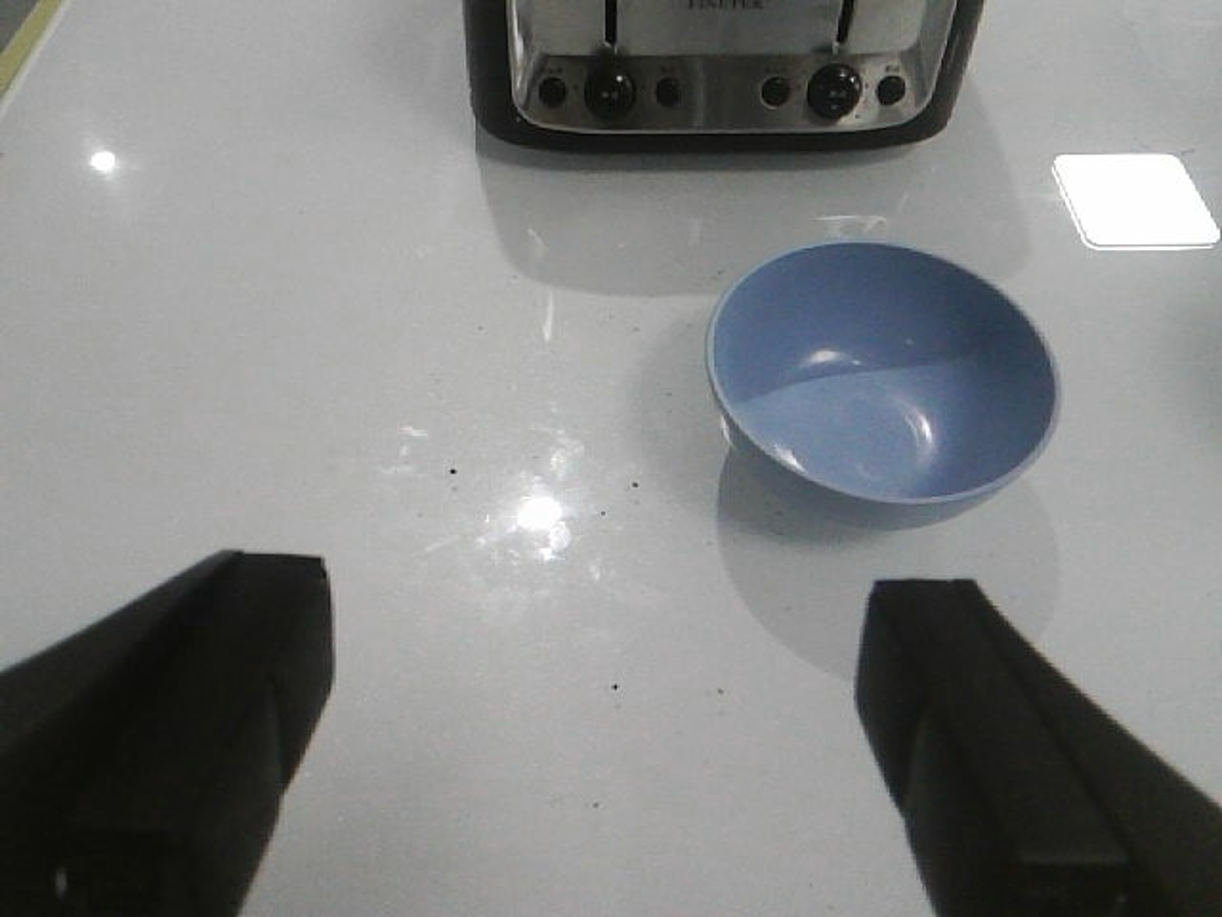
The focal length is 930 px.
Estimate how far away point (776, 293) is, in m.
0.409
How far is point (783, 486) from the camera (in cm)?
35.3
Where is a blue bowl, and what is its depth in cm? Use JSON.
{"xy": [884, 386], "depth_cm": 42.2}
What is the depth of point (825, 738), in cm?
33.4
